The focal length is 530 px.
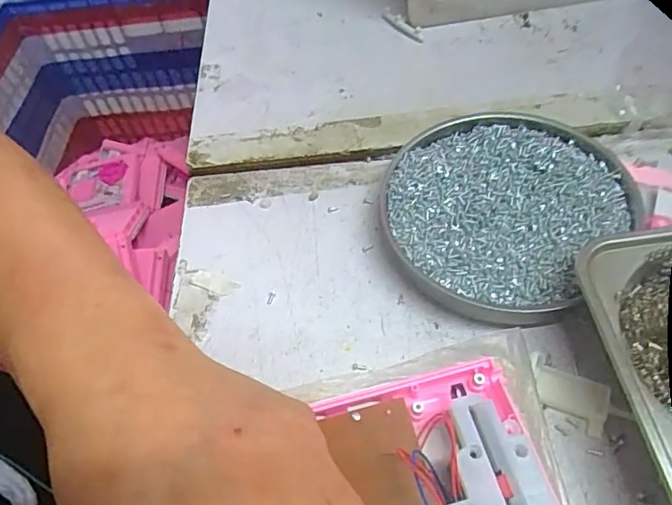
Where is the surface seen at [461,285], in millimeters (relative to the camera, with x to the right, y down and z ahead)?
(65, 17, 275)

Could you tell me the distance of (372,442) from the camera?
210 mm

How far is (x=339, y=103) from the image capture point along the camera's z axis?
377mm

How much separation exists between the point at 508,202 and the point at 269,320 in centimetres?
14.9

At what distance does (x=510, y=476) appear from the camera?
190 mm

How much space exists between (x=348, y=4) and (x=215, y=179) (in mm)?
210

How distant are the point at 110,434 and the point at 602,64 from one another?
0.39m

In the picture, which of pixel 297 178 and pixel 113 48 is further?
pixel 113 48

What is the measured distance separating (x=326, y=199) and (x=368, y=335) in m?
0.10

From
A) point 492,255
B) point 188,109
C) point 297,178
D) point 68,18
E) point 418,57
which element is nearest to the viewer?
point 492,255

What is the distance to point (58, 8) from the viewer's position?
101.9 centimetres

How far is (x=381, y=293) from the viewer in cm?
29.5

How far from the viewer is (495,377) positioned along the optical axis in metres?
0.22

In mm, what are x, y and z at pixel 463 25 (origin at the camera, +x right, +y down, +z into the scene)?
(101, -180, 420)

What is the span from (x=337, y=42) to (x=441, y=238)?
0.21 metres

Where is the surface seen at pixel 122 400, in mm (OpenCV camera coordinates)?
(-68, 47, 168)

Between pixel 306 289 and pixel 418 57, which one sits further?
pixel 418 57

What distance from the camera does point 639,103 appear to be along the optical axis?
0.34 m

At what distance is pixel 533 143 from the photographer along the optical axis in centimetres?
31.6

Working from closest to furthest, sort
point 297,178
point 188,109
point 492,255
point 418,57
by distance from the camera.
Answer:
1. point 492,255
2. point 297,178
3. point 418,57
4. point 188,109

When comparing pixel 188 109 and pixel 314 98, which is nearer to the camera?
pixel 314 98

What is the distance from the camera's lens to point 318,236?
0.32 m

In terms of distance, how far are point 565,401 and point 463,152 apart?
0.498 ft
